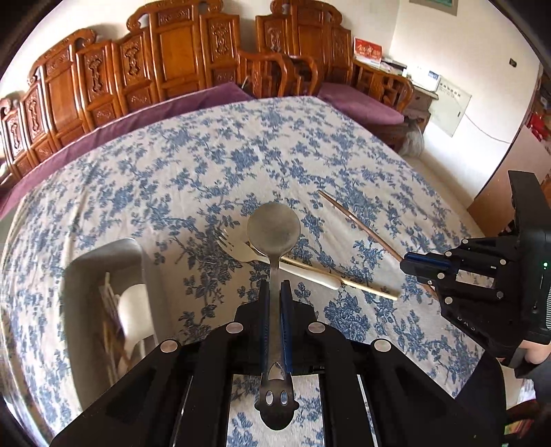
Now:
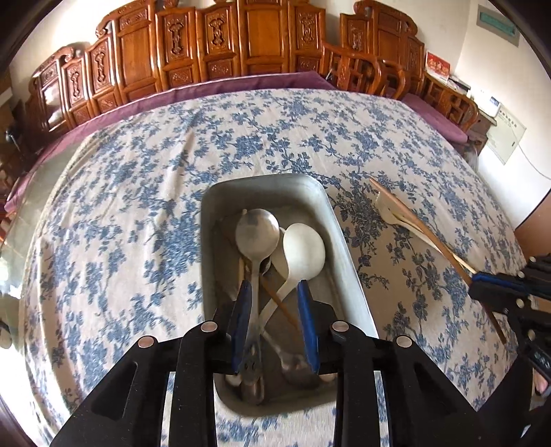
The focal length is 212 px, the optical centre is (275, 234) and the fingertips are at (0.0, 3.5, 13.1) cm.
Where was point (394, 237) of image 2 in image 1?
[250, 277]
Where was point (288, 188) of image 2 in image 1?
[123, 251]
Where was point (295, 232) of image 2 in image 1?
[126, 298]
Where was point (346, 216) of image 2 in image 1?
[194, 263]
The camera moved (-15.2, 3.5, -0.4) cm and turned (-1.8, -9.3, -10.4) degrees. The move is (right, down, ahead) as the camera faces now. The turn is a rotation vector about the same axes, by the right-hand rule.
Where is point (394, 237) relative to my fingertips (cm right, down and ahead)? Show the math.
Same point in image 1: (250, 277)
Lens distortion: too large to triangulate
Depth ≈ 24.2 cm
Right of the camera ≈ 15.4 cm
Down from the camera ≈ 0.4 cm
From the fingertips = (right, down, depth) − fingertips = (15.4, 0.4, 24.2) − (0.0, 3.5, 13.1) = (15.4, -3.1, 11.1) cm
Would closing now pinch that exact spot? no
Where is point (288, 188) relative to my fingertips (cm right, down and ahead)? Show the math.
Same point in image 1: (123, 251)
Lens distortion: too large to triangulate
Depth ≈ 22.8 cm
Right of the camera = (x − centre x) × depth / focal length = (288 − 275) × 22.8 / 212 = 1.4 cm
Down from the camera = (y − centre y) × depth / focal length = (188 − 234) × 22.8 / 212 = -4.9 cm
From the fingertips = (right, down, depth) − fingertips = (1.4, -4.9, 22.8) − (0.0, 3.5, 13.1) = (1.4, -8.4, 9.7) cm
Would closing now pinch that exact spot? no
